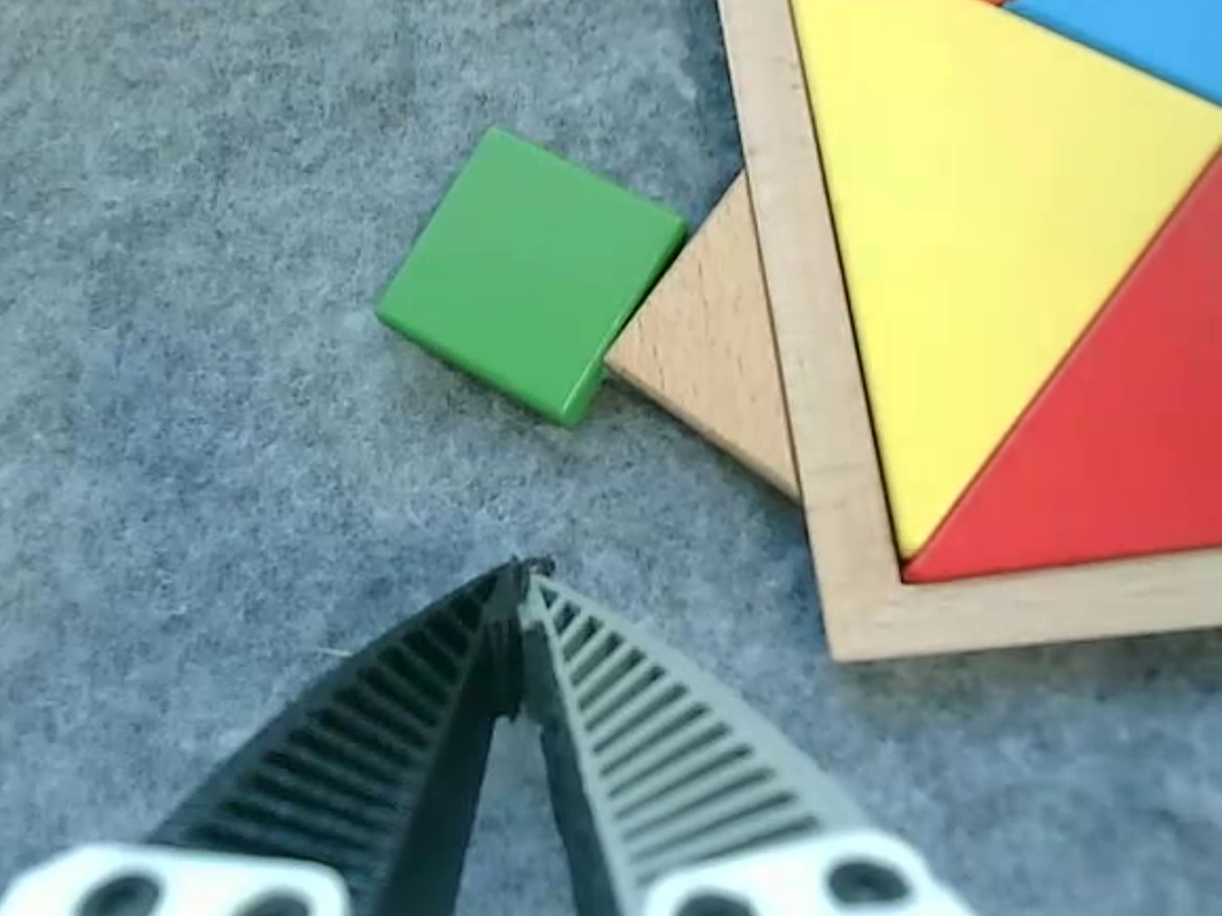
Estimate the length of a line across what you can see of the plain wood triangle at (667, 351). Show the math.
Actual size ~ 2.4 cm
Edge pixels: (606, 362), (770, 335)
Apparent size = sqrt((770 - 606)**2 + (362 - 335)**2) = 166 px
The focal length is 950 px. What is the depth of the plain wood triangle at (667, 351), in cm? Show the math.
Depth = focal length * actual size / apparent size = 950 * 2.4 / 166 = 13.7 cm
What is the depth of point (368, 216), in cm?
16.7
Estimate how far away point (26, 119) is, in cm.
19.2
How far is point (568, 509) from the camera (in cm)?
14.9
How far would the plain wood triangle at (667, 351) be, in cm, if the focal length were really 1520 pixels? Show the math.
Depth = focal length * actual size / apparent size = 1520 * 2.4 / 166 = 22.0 cm
